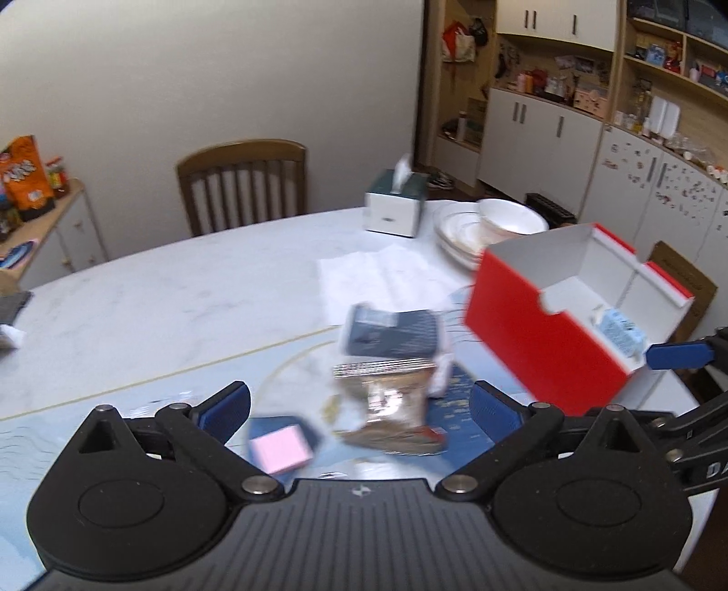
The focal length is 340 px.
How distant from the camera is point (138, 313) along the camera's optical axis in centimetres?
40.5

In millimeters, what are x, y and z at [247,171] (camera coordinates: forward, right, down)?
(1091, -395, -463)

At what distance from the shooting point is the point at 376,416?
26.8 centimetres

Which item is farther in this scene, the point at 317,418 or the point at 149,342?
the point at 149,342

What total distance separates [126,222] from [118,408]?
0.992m

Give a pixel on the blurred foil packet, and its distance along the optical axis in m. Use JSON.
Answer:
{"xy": [387, 400], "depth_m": 0.275}

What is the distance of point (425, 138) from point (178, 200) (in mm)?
2592

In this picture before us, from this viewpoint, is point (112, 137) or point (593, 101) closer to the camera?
point (112, 137)

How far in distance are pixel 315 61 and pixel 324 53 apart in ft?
0.137

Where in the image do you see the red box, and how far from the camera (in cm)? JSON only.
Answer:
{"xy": [546, 336], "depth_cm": 29.4}

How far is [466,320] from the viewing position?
1.337ft

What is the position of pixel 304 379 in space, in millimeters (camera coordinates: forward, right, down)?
(343, -58, 79)

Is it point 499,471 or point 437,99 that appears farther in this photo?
point 437,99

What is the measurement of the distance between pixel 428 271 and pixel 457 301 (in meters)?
0.070

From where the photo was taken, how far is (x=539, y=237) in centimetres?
39.3

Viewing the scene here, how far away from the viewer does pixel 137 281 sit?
18.09 inches

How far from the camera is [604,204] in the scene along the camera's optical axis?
157.9 centimetres

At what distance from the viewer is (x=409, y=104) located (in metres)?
1.197

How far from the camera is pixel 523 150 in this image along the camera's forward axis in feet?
6.654
